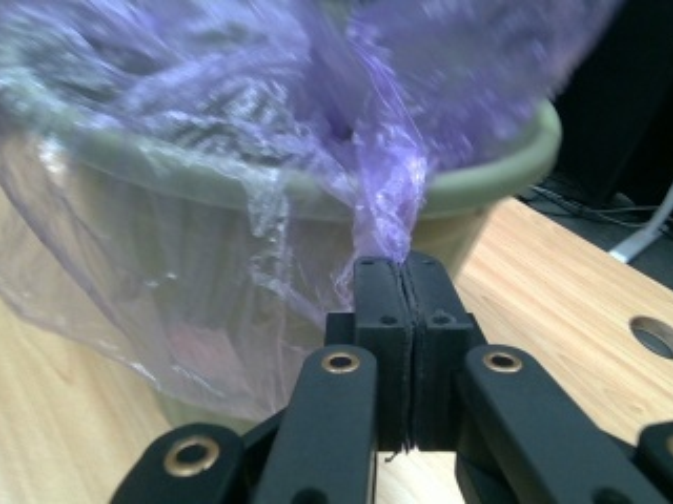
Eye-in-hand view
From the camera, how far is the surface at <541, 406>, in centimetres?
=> 6 centimeters
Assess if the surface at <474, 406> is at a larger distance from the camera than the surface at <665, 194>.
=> No
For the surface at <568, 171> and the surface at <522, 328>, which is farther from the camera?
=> The surface at <568, 171>
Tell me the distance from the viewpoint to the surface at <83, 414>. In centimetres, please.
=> 26 centimeters
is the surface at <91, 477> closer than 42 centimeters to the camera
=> Yes
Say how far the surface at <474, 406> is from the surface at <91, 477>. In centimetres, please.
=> 24 centimeters
